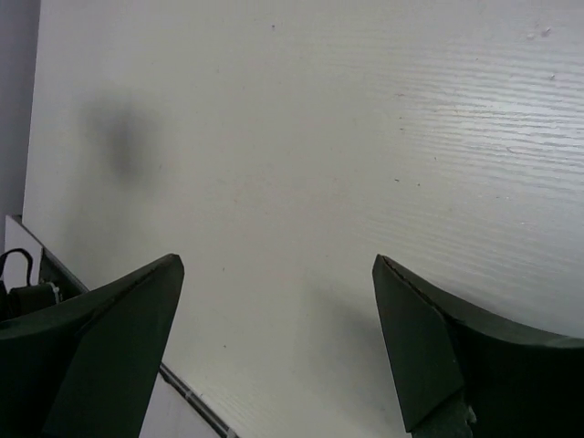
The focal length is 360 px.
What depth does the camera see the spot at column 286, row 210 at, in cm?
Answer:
27.5 cm
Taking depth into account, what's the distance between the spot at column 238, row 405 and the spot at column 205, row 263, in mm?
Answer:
129 mm
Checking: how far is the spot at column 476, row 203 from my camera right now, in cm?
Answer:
19.2 cm
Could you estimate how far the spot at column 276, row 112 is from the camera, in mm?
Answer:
280 mm
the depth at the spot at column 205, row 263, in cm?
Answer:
33.7 cm
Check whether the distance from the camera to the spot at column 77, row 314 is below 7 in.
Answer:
yes
